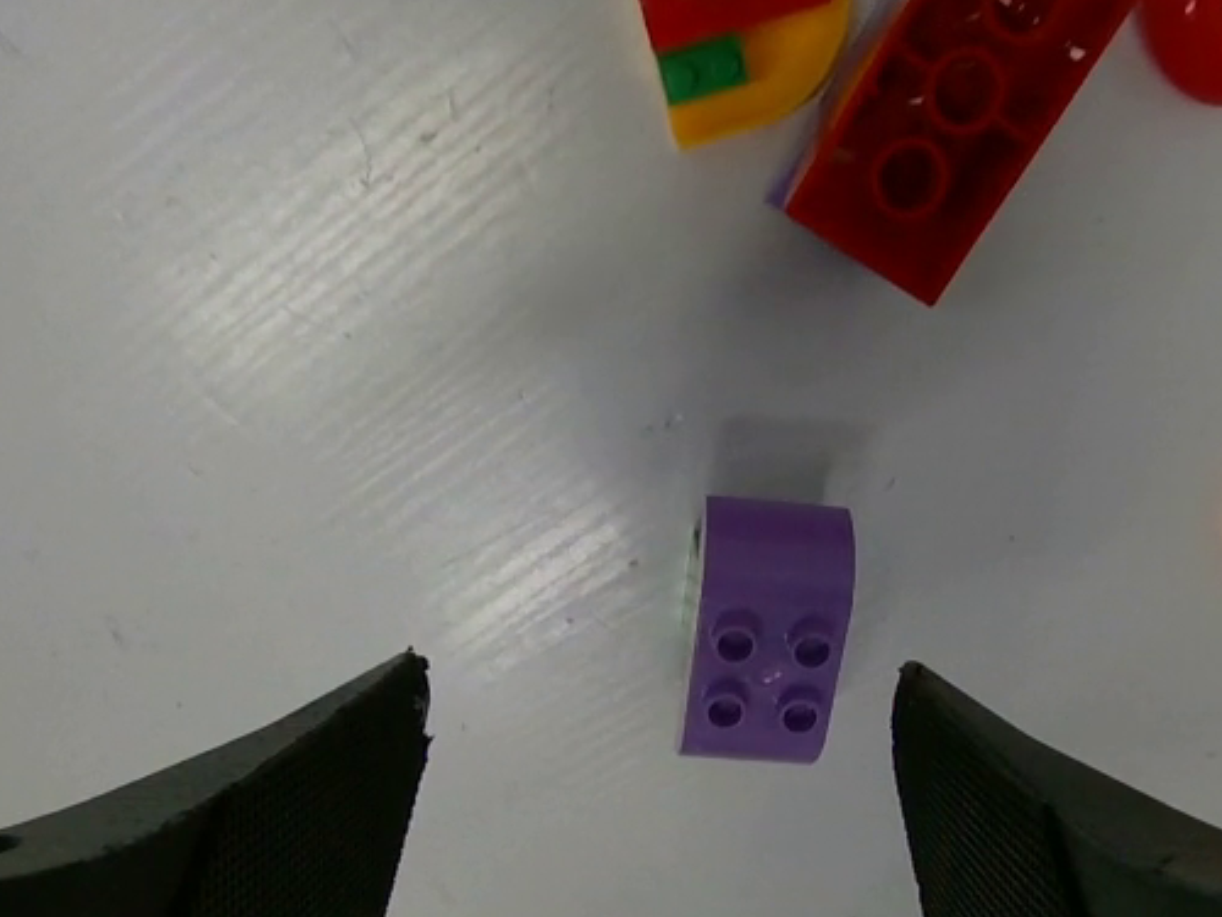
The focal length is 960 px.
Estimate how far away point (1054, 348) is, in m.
0.215
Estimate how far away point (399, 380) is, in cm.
21.4
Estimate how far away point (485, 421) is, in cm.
21.8
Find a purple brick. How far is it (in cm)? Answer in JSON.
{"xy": [766, 629], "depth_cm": 19.8}
